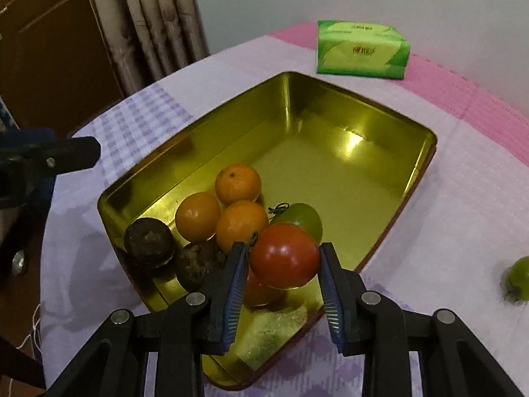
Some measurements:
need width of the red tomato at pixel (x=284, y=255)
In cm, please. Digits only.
2.9

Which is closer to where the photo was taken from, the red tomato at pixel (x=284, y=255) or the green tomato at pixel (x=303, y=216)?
red tomato

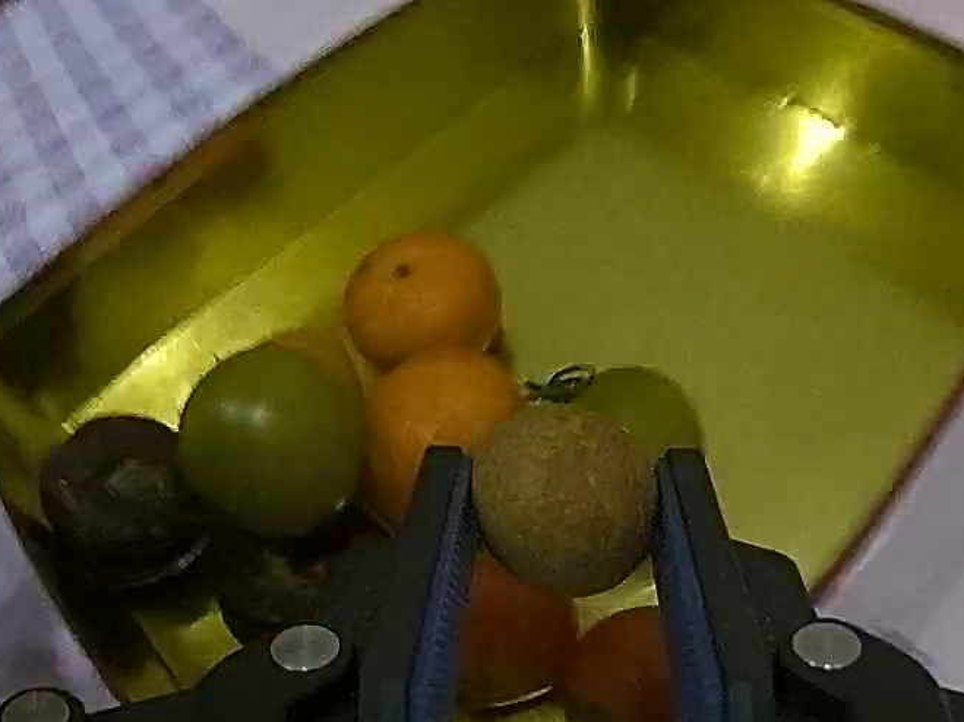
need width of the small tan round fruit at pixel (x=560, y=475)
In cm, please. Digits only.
2.2

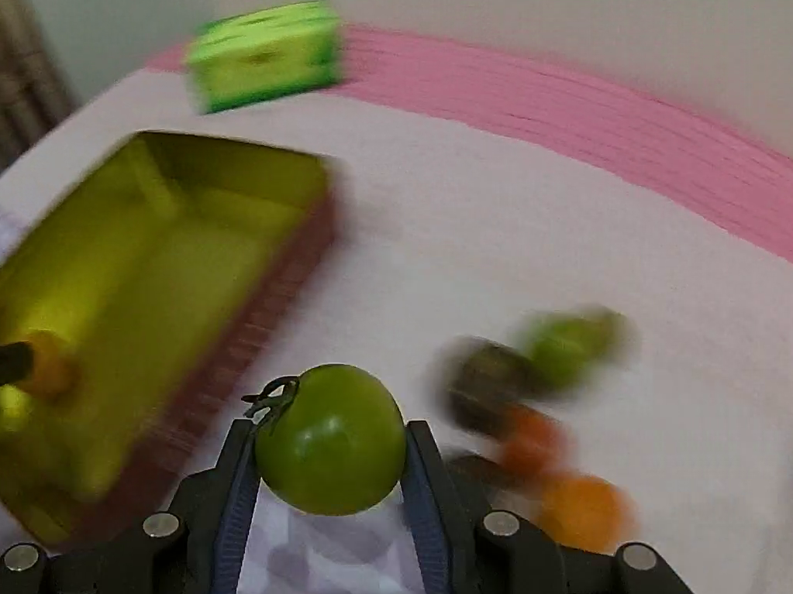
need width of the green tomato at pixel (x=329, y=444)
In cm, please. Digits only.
3.4

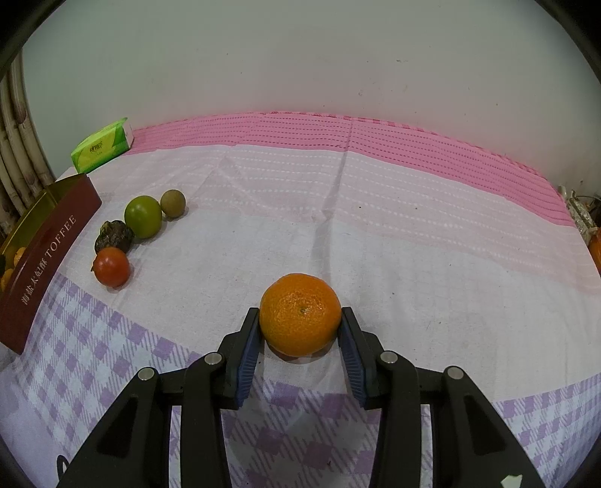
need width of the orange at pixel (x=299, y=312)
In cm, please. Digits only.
4.0

